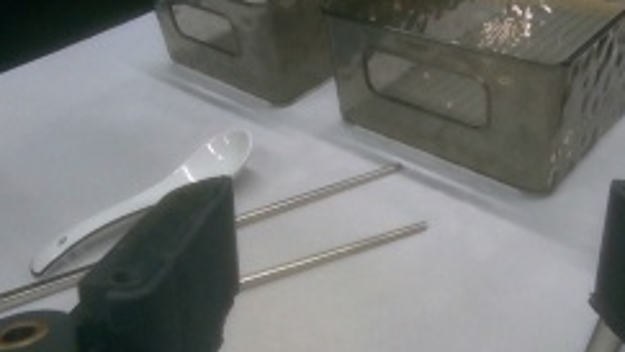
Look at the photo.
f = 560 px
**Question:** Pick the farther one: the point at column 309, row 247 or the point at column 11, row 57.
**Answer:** point at column 11, row 57

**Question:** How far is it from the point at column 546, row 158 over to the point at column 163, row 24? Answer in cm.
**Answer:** 33.0

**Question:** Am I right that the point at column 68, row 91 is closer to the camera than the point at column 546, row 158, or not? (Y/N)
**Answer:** N

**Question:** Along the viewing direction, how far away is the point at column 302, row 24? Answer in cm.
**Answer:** 38.1

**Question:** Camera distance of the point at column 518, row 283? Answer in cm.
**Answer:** 24.1

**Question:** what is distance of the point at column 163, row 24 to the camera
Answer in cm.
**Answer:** 46.7

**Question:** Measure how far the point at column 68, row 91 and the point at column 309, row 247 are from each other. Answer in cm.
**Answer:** 29.5

